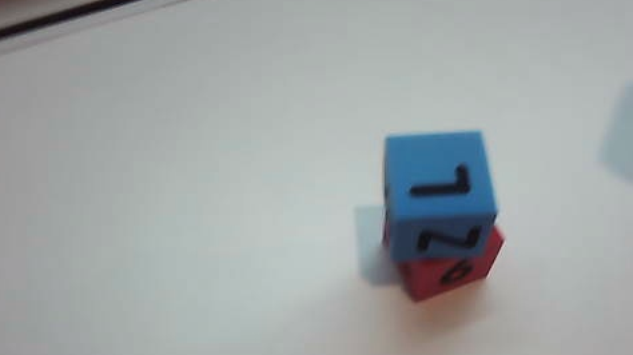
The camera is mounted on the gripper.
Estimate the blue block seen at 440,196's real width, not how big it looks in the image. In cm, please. Around 5.2 cm.
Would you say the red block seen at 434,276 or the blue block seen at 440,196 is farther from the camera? The red block.
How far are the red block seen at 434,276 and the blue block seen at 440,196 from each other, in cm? Around 6.8 cm.
